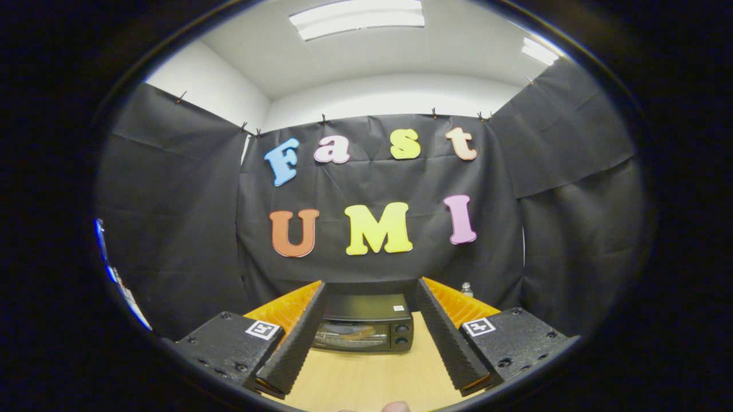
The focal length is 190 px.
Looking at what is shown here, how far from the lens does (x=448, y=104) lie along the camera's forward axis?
1362 millimetres

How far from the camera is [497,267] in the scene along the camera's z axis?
847mm

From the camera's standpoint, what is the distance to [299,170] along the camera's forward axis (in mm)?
1126

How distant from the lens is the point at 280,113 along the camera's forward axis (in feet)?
5.545

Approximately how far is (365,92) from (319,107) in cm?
50.8

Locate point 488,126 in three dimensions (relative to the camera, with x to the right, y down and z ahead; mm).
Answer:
(957, -824, 1162)

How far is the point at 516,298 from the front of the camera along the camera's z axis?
0.752 meters

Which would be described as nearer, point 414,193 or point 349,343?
point 349,343

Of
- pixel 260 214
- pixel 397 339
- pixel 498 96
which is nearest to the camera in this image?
pixel 397 339

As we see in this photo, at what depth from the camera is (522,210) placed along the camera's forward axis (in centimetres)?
89.8

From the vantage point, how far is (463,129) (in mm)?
1181

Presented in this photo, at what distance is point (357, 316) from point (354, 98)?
6.594 ft

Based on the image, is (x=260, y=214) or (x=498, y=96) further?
(x=498, y=96)

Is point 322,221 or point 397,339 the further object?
point 322,221

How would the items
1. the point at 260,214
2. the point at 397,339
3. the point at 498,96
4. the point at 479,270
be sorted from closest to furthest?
the point at 397,339
the point at 479,270
the point at 260,214
the point at 498,96

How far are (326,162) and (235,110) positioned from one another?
146.7 cm

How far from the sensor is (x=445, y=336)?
0.232 feet

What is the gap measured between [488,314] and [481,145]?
1394 mm

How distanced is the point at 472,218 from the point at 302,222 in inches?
37.23

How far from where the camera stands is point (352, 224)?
990 millimetres

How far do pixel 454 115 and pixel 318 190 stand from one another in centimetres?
128.6

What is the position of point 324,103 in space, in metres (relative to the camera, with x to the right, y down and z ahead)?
(-0.490, -1.325, 1.600)

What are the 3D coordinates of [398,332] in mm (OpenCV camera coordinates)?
(70, 355, 392)
